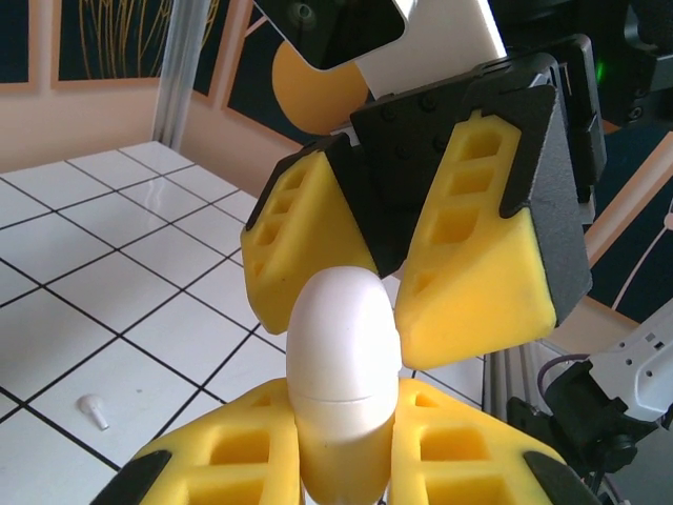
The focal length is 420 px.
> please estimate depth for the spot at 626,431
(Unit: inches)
Its depth is about 15.4 inches.
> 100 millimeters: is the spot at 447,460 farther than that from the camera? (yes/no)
No
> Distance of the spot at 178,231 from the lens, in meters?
Close to 0.590 meters.
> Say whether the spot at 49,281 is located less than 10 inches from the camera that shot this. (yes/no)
No
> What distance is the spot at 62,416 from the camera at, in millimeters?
Roughly 336 millimeters from the viewpoint.
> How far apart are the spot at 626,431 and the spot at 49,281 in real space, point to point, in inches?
Around 23.5 inches.
